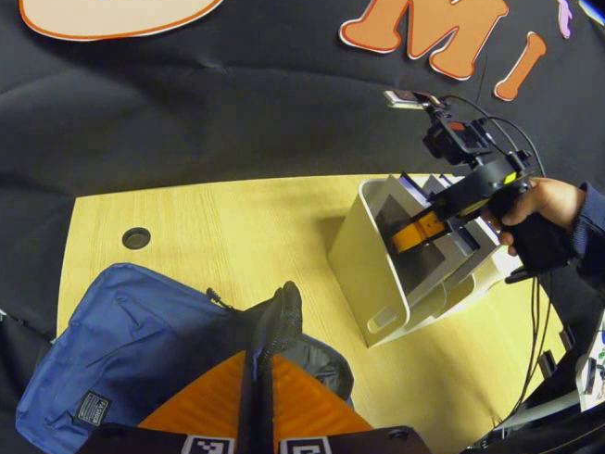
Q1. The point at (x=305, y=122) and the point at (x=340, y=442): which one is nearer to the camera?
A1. The point at (x=340, y=442)

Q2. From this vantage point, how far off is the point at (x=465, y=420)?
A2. 38.7 cm

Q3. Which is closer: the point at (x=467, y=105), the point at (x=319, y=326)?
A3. The point at (x=319, y=326)

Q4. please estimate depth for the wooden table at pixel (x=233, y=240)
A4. 56.7 cm

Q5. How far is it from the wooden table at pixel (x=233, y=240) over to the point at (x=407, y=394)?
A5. 46.3 cm

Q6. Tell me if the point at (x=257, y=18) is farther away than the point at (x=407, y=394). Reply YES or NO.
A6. NO

